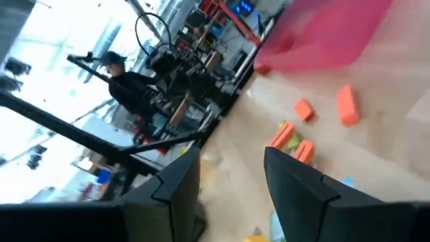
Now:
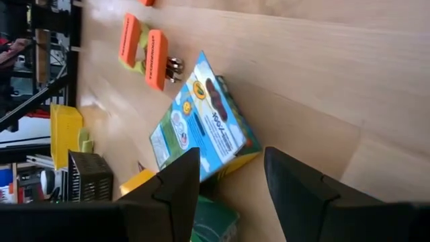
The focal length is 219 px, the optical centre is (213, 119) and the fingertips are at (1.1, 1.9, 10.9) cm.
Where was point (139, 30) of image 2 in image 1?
[291, 135]
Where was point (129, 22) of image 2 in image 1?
[287, 127]
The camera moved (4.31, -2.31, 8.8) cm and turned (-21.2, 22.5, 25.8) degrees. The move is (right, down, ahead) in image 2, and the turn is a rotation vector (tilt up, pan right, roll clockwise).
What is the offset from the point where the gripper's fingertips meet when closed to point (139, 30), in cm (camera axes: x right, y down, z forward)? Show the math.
Match in image 1: (291, 135)
Lens distortion: small
Corrected for the turn = (291, 135) rotated by (21.2, -22.5, -25.8) degrees = (186, 38)
Shift in x = 186 - 139 = 47 px
Pixels from centre = 186 - 213 = -27 px
Depth = (focal length * move right - pixels from centre * move ahead) / shift = (219 * 4.31 - (-27) * 8.8) / 47 = (943.89 - (-237.6)) / 47 = 1181.49 / 47 = 25.1 cm
Right of the camera ~ -8.6 cm
Down from the camera ~ -10.3 cm
From the fingertips = (right, down, depth) - fingertips = (-8.6, -10.3, 25.1) - (1.1, 1.9, 10.9) = (-9.7, -12.2, 14.2) cm
Would the fingertips close on that exact spot? no
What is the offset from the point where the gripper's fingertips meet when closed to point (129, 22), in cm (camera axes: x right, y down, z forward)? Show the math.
Match in image 1: (287, 127)
Lens distortion: small
Corrected for the turn = (287, 127) rotated by (21.2, -22.5, -25.8) degrees = (180, 31)
Shift in x = 180 - 129 = 51 px
Pixels from centre = 180 - 213 = -33 px
Depth = (focal length * move right - pixels from centre * move ahead) / shift = (219 * 4.31 - (-33) * 8.8) / 51 = (943.89 - (-290.4)) / 51 = 1234.29 / 51 = 24.2 cm
Right of the camera ~ -9.4 cm
Down from the camera ~ -10.8 cm
From the fingertips = (right, down, depth) - fingertips = (-9.4, -10.8, 24.2) - (1.1, 1.9, 10.9) = (-10.5, -12.7, 13.3) cm
Would the fingertips close on that exact spot? no
